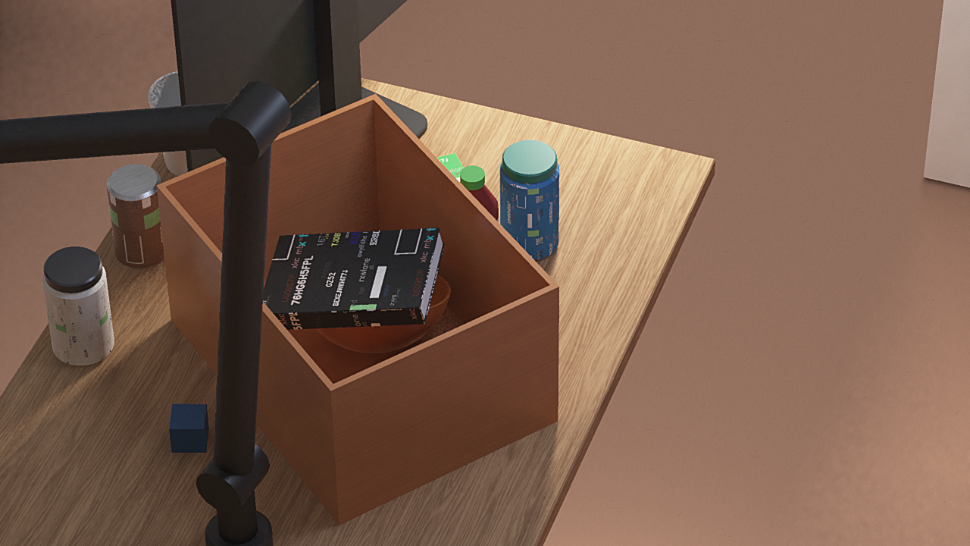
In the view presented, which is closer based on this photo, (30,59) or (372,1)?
(372,1)

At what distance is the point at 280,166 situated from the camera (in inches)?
150.37

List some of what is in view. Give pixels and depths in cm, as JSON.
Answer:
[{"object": "can", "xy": [136, 215], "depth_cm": 388.3}]

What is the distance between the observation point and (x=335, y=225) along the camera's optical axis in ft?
12.92

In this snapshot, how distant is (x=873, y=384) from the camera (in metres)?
4.93

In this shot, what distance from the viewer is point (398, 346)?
377.5 cm

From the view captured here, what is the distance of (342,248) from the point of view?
147.87 inches

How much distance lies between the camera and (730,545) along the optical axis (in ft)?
15.39

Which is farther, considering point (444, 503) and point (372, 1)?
point (372, 1)

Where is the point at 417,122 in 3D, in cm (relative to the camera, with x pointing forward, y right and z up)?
(412.9, -8.8, 19.5)

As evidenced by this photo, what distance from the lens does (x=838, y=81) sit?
5449 mm

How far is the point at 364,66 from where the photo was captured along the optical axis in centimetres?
549.1

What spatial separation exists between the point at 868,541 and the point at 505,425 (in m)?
1.15

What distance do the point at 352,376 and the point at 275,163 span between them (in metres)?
0.41

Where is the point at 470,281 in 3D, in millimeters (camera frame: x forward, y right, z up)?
(3800, -17, -10)

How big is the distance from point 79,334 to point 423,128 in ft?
1.92

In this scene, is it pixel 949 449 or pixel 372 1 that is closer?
pixel 372 1

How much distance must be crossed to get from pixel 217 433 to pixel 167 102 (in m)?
0.73
